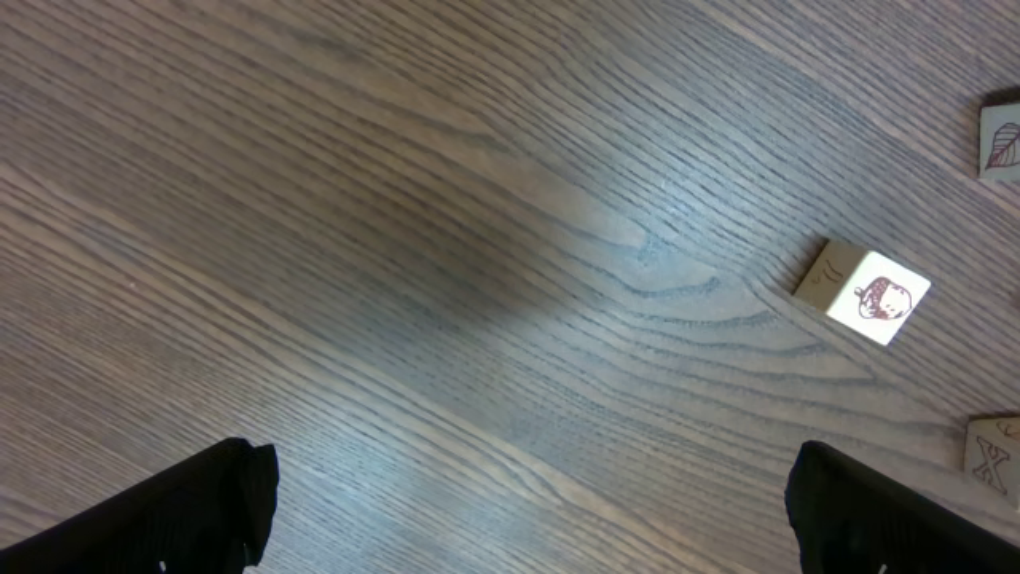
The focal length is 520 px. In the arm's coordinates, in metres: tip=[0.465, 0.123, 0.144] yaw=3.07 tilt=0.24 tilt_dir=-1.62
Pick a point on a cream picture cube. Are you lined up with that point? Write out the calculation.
Cream picture cube: pixel (993, 126)
Where the gripper would land: (511, 293)
Error right in the image ≈ 0.198 m
Error up in the image ≈ 0.076 m
Image right, in the arm's axes = (cos(yaw), sin(yaw)) = (cos(3.07), sin(3.07)) = (-0.997, 0.072)
Image up, in the arm's axes = (-sin(yaw), cos(yaw)) = (-0.072, -0.997)
Move = error right * image right + error up * image up = 0.198 * (-0.997, 0.072) + 0.076 * (-0.072, -0.997) = (-0.203, -0.062) m
New position = tip + move = (0.465, 0.123) + (-0.203, -0.062) = (0.262, 0.061) m
Length of the move = sqrt((-0.203)^2 + (-0.062)^2) = 0.212 m
Lined up (within 0.02 m)? 0.212 >= 0.02, so no
